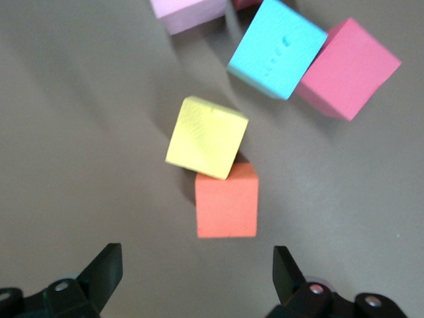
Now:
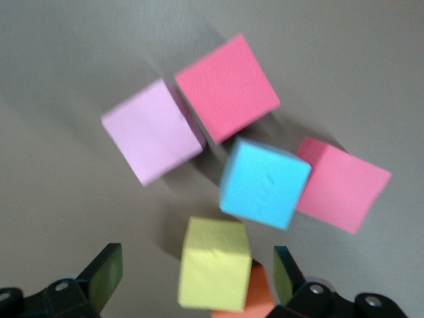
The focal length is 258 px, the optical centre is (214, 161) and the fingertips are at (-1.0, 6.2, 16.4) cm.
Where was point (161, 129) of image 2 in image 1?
out of view
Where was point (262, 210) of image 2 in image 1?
[270, 74]
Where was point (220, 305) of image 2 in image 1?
[208, 169]
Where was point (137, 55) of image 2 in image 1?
out of view
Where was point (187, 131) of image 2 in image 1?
out of view
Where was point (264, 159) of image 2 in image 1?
[286, 19]
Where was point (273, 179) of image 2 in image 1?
[289, 43]
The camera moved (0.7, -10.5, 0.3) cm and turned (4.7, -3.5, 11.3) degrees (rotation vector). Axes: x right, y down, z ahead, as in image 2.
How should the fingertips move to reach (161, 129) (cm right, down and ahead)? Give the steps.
Match in image 1: out of view, so can't triangulate
Estimated depth ≈ 20.4 cm
Right of the camera = (x − centre x) × depth ÷ focal length = (161 − 214) × 20.4 ÷ 258 = -4.2 cm
Down from the camera = (y − centre y) × depth ÷ focal length = (129 − 161) × 20.4 ÷ 258 = -2.5 cm
From the fingertips = (right, down, depth) − fingertips = (-4.2, -2.5, 20.4) − (-1.0, 6.2, 16.4) = (-3.2, -8.7, 4.0) cm
Between the fingers? no
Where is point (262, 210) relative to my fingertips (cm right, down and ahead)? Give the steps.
Match in image 1: (270, 74)
Lens distortion: small
Without the rotation = (270, 74) rotated by (-4.7, 3.5, -11.3) degrees = (269, 85)
Disparity in y = 85 − 210 = -125 px
Pixels from centre = 85 − 161 = -76 px
Depth = (focal length × move down − pixels from centre × move ahead) ÷ disparity = (258 × (-10.5) − (-76) × 0.3) ÷ (-125) = (-2709 − (-22.8)) ÷ (-125) = -2686.2 ÷ (-125) = 21.5 cm
Right of the camera = (x − centre x) × depth ÷ focal length = (262 − 214) × 21.5 ÷ 258 = 4.0 cm
Down from the camera = (y − centre y) × depth ÷ focal length = (210 − 161) × 21.5 ÷ 258 = 4.1 cm
From the fingertips = (right, down, depth) − fingertips = (4.0, 4.1, 21.5) − (-1.0, 6.2, 16.4) = (5.0, -2.1, 5.1) cm
Between the fingers? no
